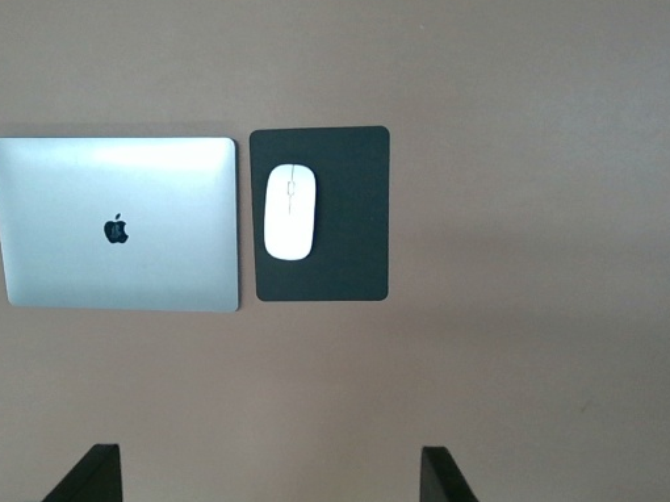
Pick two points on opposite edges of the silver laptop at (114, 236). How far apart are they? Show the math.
Real size ≈ 21.1 cm
Edge pixels: (114, 138), (114, 308)
Size in the image = 308 - 138 = 170 px
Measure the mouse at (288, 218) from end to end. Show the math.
Real size ≈ 11.2 cm
Edge pixels: (286, 259), (292, 165)
Size in the image = √((292 - 286)² + (259 - 165)²) = 94 px
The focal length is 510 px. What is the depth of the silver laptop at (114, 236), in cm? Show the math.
Depth = focal length × real size / size in the image = 510 × 21.1 / 170 = 63.3 cm
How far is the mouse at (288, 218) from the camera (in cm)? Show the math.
Depth = focal length × real size / size in the image = 510 × 11.2 / 94 = 60.8 cm
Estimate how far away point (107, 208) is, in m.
0.623
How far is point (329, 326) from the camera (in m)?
0.648
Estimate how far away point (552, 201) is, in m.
0.597
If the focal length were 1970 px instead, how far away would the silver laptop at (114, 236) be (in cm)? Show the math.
Depth = focal length × real size / size in the image = 1970 × 21.1 / 170 = 244.5 cm
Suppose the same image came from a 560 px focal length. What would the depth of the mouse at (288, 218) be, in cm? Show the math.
Depth = focal length × real size / size in the image = 560 × 11.2 / 94 = 66.7 cm
